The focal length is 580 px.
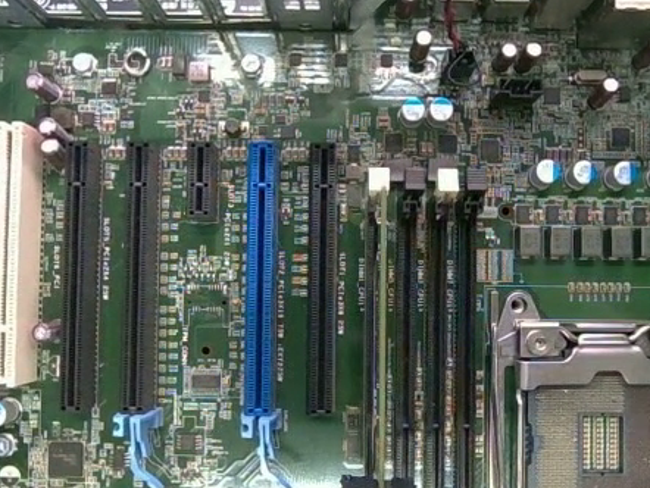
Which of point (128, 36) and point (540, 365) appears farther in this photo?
point (128, 36)

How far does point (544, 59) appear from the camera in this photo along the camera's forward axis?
0.204m

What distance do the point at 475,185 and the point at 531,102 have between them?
0.145 ft

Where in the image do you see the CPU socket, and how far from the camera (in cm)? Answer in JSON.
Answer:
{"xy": [603, 428], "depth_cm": 18.8}

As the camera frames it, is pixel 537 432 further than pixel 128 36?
No

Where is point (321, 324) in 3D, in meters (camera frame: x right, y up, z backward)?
(-0.001, -0.027, -0.197)

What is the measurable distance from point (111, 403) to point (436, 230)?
126 mm

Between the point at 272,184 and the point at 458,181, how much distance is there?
0.061 metres

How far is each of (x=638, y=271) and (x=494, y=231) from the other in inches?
2.06

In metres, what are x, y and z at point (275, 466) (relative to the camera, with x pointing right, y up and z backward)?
(-0.017, -0.076, -0.194)

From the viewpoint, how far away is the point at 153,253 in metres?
0.202

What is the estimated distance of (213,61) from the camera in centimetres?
20.9

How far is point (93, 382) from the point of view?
0.647ft

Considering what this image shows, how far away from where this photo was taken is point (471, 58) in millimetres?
191

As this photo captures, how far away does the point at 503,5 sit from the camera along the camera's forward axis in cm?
19.5

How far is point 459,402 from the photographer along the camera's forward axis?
7.56 inches

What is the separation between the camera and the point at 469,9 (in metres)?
0.199
